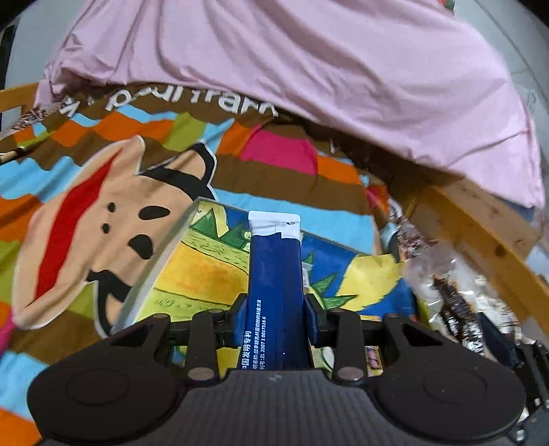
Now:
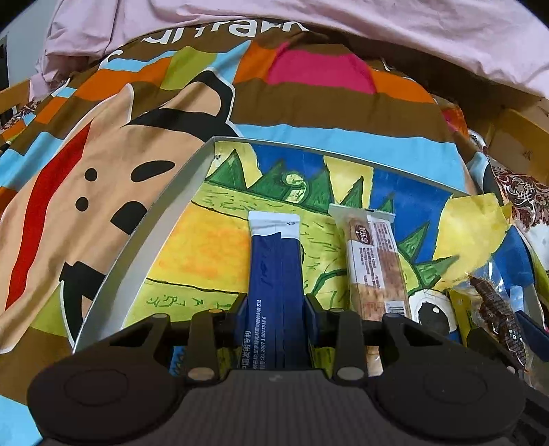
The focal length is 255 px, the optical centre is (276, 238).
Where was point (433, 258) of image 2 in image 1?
[337, 295]
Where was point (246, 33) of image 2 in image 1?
[230, 108]
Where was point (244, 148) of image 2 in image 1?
[219, 209]
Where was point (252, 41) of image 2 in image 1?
[235, 120]
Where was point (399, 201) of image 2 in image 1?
[318, 256]
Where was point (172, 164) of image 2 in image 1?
[168, 211]
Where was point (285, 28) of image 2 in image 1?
[261, 110]
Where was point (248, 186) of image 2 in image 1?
[218, 236]
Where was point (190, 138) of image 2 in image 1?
[181, 192]
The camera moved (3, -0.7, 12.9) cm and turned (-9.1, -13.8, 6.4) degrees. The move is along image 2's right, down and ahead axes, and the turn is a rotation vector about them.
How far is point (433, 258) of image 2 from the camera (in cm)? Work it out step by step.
In image 1: (337, 295)
Lens distortion: too large to triangulate
Depth by eye: about 20.9 cm
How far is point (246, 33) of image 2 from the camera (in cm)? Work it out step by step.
In image 1: (230, 108)
Lens distortion: too large to triangulate
Depth by eye: about 30.1 cm
